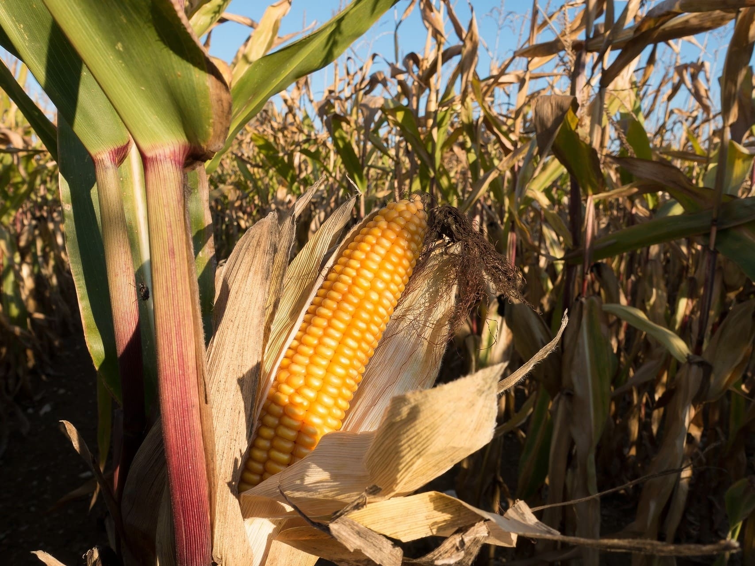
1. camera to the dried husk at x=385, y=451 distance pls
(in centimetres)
31.4
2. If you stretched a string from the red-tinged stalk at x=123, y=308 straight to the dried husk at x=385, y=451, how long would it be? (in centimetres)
16.7
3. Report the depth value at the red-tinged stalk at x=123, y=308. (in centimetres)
36.3
